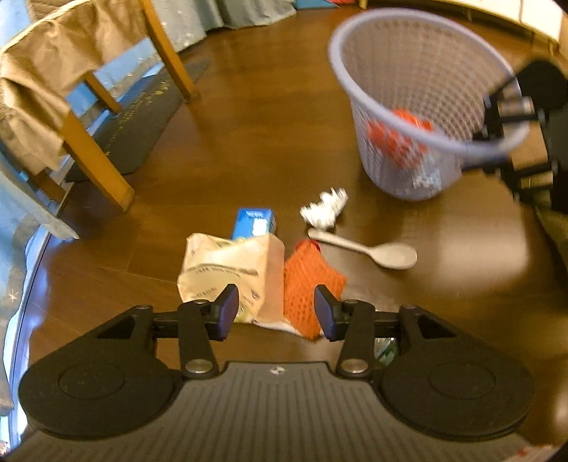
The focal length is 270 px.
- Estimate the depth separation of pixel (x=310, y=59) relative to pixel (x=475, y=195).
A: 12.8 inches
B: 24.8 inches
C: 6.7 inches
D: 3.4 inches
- A
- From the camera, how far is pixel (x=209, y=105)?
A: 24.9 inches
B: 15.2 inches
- A
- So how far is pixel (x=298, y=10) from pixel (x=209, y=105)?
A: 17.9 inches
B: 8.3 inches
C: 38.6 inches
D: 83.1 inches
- C
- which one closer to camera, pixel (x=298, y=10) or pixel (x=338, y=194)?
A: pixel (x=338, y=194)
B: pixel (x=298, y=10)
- A
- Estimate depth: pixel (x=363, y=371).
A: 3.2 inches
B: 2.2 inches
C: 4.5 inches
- B
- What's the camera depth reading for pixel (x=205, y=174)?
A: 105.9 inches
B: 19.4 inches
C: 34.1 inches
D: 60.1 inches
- B
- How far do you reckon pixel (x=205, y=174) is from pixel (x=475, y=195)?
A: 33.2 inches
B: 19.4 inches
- B
